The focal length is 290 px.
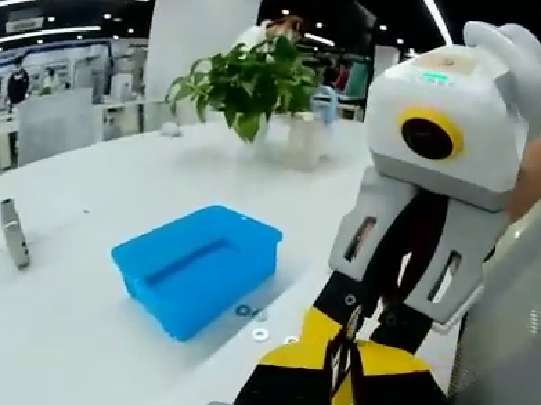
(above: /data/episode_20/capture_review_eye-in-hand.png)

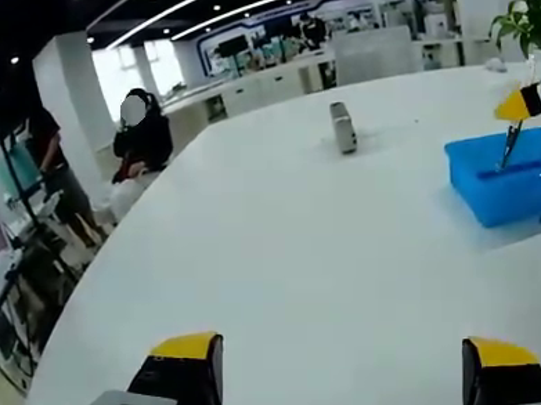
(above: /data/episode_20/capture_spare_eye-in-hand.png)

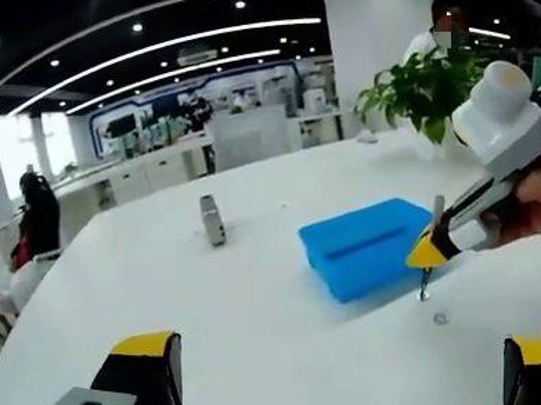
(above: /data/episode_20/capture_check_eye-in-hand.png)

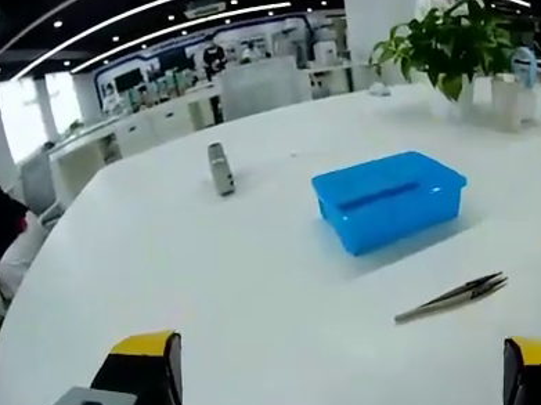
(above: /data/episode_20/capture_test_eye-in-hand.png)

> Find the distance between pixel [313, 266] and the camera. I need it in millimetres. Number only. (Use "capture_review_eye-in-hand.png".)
367
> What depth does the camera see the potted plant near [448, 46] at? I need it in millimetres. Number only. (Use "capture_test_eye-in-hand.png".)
499
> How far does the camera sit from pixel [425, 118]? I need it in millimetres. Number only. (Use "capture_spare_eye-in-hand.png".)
535
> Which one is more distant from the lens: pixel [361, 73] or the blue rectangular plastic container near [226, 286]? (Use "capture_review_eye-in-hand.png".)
pixel [361, 73]
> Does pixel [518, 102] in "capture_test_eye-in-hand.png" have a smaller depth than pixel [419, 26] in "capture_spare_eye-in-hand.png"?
Yep
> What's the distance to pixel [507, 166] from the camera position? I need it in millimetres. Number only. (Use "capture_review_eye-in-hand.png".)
85
